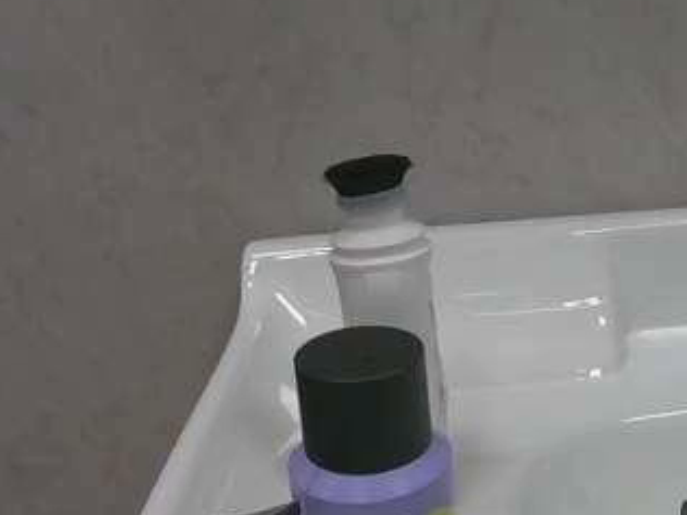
farther from lens, the white bottle at (383, 261) or the spot at (383, 133): The spot at (383, 133).
the spot at (333, 94) depth value: 50 cm.
the spot at (172, 237) depth from viewpoint: 54 cm.
the white bottle at (383, 261) ↔ the spot at (198, 98) distance: 23 cm.
camera-to-spot at (492, 220) distance: 52 cm.
the spot at (366, 35) distance from viewpoint: 49 cm.
the spot at (198, 98) depth (from camera): 51 cm.
